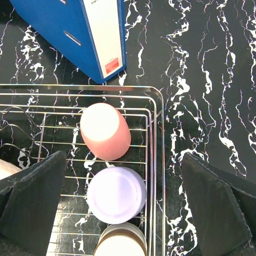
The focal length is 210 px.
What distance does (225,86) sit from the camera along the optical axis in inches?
16.91

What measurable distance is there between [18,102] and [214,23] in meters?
0.466

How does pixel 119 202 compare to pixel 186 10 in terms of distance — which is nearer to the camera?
pixel 119 202

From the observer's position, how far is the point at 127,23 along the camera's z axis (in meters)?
0.480

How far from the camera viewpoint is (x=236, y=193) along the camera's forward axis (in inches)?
3.03

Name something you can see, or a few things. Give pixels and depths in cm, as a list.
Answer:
- lavender cup [115,194]: 22.5 cm

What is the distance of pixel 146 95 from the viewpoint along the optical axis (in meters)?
0.428

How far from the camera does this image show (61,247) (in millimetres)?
350

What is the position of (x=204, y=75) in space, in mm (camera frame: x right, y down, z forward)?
(160, -110, 438)

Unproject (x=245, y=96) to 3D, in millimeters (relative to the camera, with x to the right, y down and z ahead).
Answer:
(236, -63, 422)

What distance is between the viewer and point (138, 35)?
470 millimetres

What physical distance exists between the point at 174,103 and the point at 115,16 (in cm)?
19.7

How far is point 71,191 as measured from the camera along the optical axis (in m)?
0.376

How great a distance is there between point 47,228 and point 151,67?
1.277 feet

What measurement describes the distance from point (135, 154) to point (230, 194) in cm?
31.6

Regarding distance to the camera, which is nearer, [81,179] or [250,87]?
[81,179]

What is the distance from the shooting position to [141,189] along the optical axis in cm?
22.9

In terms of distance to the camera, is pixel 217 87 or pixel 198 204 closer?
pixel 198 204
